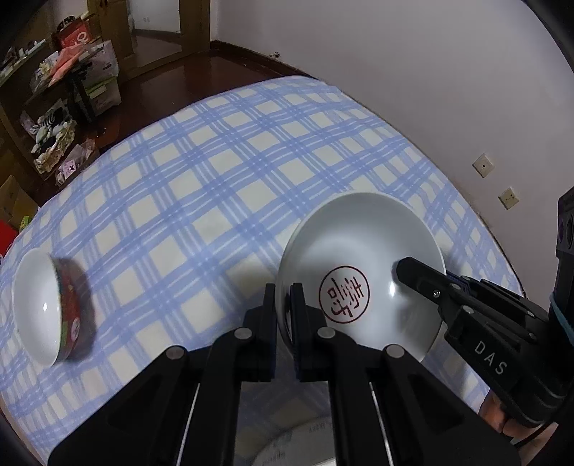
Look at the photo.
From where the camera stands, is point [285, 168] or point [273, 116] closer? Point [285, 168].
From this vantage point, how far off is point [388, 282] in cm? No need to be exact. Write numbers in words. Fifteen centimetres.
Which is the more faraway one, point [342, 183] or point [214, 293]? Point [342, 183].
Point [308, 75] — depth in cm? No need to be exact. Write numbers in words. One hundred three centimetres.
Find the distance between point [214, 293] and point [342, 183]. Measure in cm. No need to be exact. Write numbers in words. Sixteen centimetres.
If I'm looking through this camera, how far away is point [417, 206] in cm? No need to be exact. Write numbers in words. Twenty-three centimetres.
